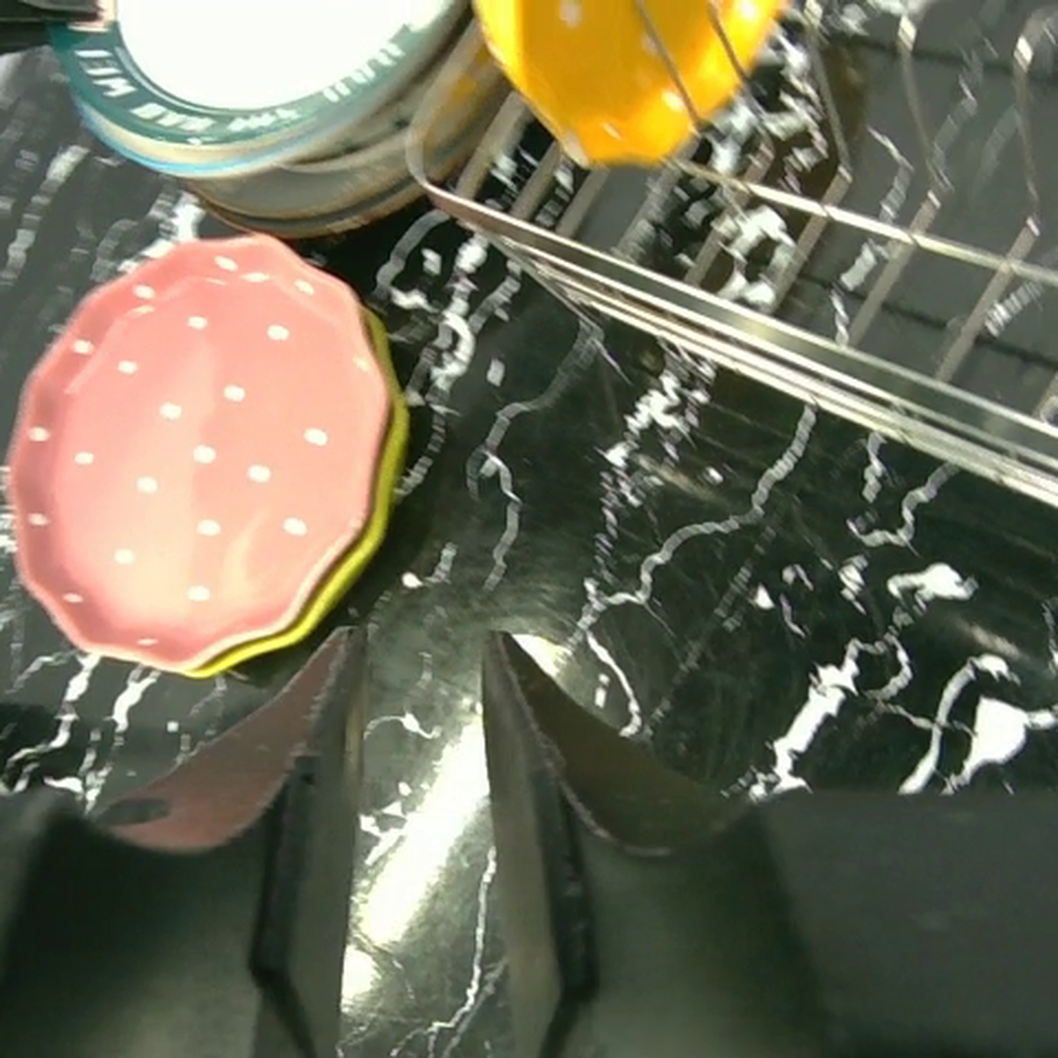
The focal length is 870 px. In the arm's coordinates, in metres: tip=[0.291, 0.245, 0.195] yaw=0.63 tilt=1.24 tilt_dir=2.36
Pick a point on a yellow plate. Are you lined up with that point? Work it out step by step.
Yellow plate: at (382, 512)
Where the gripper would land if it went straight down: (642, 743)
Error right in the picture ≈ -0.089 m
Error up in the picture ≈ 0.091 m
Picture right, in the arm's axes = (cos(yaw), sin(yaw)) = (cos(0.63), sin(0.63)) = (0.808, 0.589)
Picture up, in the arm's axes = (-sin(yaw), cos(yaw)) = (-0.589, 0.808)
Move = error right × picture right + error up × picture up = -0.089 × (0.808, 0.589) + 0.091 × (-0.589, 0.808) = (-0.126, 0.021) m
New position = tip + move = (0.291, 0.245) + (-0.126, 0.021) = (0.165, 0.266) m
Distance to move = √((-0.126)² + 0.021²) = 0.128 m
Lined up (within 0.02 m)? 0.128 ≥ 0.02, so no
